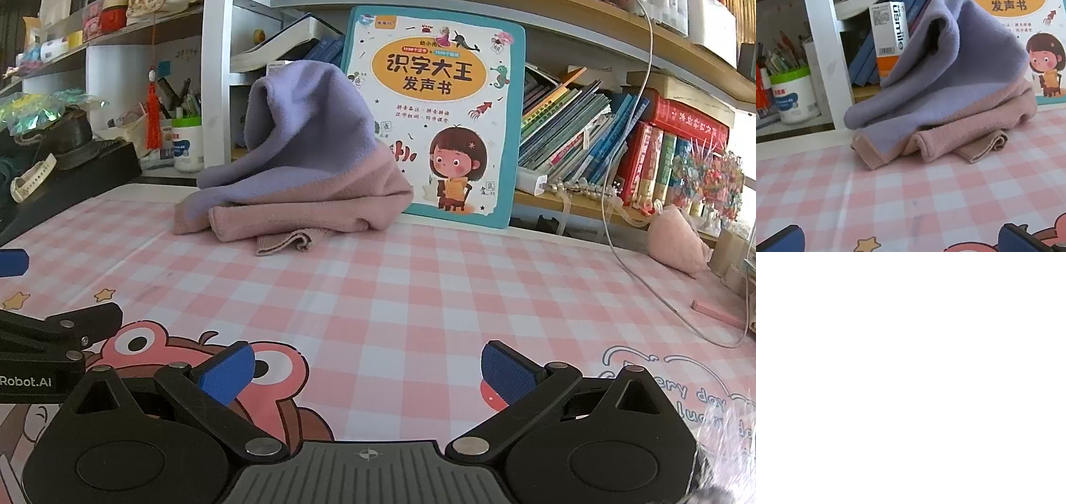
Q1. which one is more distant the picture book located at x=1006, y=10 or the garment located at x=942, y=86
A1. The picture book.

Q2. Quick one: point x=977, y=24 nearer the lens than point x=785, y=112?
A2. Yes.

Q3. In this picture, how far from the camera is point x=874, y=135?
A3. Approx. 32.9 cm.

